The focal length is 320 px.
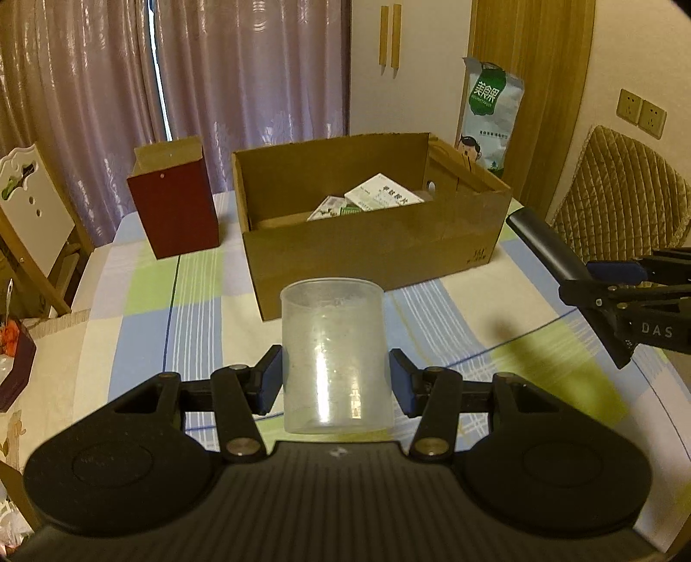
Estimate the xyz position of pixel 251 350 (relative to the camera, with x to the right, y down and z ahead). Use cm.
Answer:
(-9.5, 8.2, 34.0)

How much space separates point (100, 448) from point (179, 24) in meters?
1.448

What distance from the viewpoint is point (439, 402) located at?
0.079m

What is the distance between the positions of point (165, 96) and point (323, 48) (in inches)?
27.34

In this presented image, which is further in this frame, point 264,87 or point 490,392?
point 264,87

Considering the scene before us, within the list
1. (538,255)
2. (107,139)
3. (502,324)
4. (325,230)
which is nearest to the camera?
(538,255)

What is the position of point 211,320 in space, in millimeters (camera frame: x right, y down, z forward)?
(-153, 54, 368)

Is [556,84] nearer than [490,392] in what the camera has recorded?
No

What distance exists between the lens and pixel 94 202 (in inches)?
46.60

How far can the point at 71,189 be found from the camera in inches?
42.97

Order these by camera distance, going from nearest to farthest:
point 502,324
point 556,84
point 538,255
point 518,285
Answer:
point 538,255
point 502,324
point 518,285
point 556,84

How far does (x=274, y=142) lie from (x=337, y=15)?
2.146 ft

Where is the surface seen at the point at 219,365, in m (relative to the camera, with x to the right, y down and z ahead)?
(-0.129, 0.097, 0.323)

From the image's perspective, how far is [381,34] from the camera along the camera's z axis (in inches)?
32.53

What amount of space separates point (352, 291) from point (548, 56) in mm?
908

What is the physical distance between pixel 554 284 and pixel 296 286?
0.443m

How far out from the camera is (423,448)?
2.36 inches

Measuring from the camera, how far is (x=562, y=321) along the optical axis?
1.192ft

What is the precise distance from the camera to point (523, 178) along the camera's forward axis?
0.838 metres

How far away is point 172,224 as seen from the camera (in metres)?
0.415

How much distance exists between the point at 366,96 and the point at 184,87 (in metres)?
0.767

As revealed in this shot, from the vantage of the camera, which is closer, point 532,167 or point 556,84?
point 556,84

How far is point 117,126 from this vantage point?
1037 millimetres
